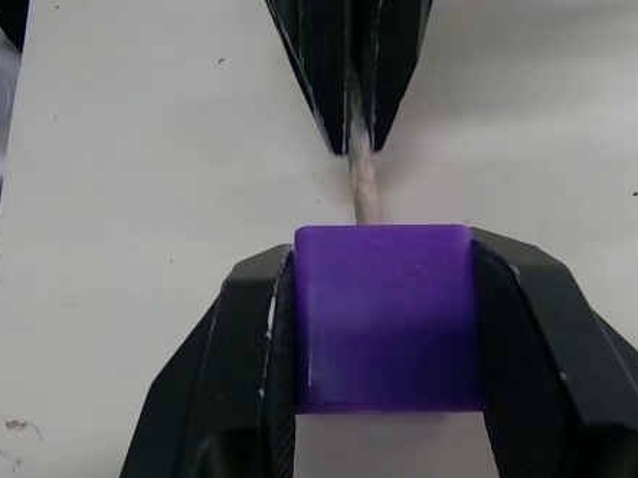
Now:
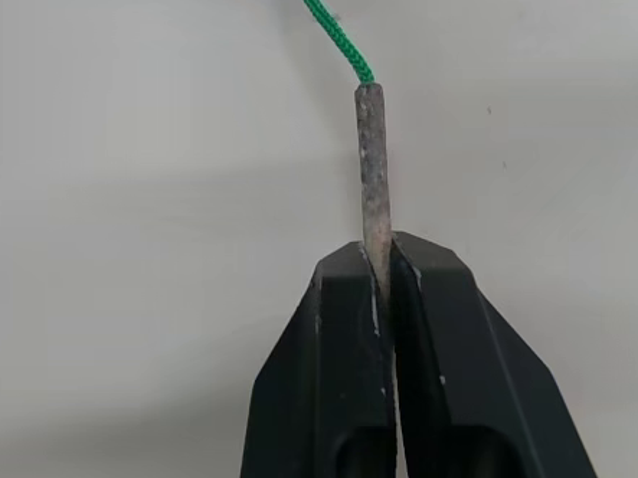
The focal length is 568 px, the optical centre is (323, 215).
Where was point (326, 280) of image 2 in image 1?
on the gripper
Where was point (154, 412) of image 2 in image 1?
out of view
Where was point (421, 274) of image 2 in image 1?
on the gripper
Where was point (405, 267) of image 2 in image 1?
on the gripper
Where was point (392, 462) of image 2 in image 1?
on the gripper
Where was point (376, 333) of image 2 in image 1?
on the gripper
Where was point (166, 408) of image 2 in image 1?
out of view
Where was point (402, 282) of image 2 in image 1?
on the gripper
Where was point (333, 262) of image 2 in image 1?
on the gripper
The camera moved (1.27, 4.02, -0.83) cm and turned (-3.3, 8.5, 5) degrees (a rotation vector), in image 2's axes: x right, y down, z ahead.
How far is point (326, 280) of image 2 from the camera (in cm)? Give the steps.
In image 1: it moves with the camera, so can't triangulate
Depth ≈ 7.6 cm
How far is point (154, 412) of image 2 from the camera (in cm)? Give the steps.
In image 1: out of view, so can't triangulate
Depth ≈ 9.4 cm
